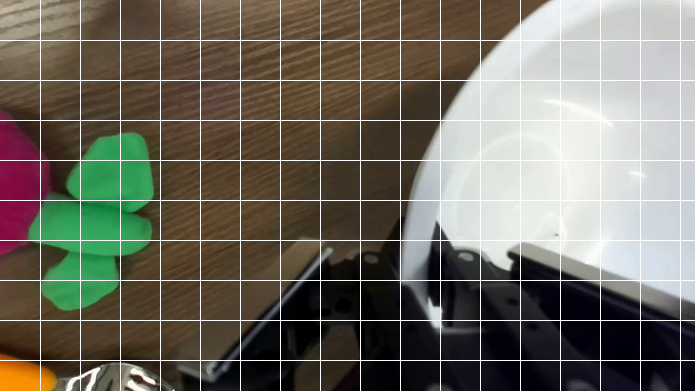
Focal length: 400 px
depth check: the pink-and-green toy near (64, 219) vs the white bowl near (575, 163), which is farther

white bowl

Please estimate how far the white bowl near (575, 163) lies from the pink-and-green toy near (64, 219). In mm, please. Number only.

250

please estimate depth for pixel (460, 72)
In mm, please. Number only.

218

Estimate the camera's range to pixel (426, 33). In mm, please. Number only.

209

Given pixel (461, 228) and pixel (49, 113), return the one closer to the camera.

pixel (49, 113)

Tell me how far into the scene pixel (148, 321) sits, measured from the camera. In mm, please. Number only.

200

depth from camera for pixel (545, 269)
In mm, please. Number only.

118

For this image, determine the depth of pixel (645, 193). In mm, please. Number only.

221

